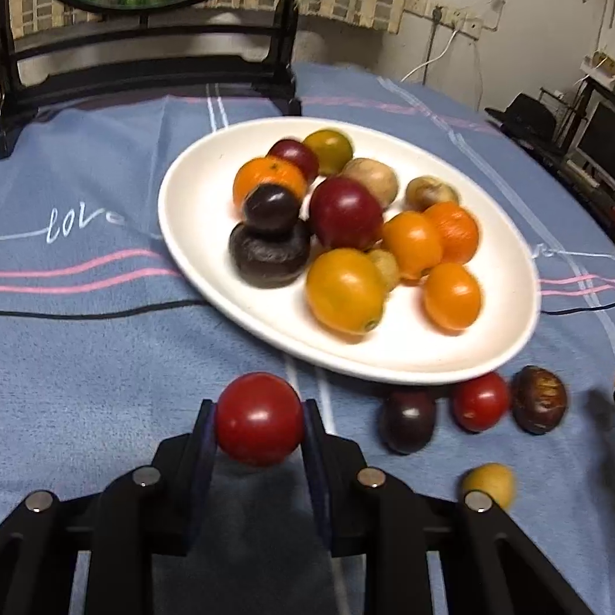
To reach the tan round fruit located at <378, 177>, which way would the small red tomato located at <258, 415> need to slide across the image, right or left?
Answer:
right
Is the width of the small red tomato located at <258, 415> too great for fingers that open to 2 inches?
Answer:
No.
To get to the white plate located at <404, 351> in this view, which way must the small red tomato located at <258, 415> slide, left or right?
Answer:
right
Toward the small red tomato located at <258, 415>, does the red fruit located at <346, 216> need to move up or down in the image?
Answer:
down
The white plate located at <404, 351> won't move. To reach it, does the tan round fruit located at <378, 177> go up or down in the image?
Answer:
down
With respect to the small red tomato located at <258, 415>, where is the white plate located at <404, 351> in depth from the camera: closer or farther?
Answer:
farther
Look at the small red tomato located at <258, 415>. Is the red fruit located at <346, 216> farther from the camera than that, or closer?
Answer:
farther
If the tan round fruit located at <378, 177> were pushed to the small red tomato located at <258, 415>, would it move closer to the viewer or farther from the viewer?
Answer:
closer
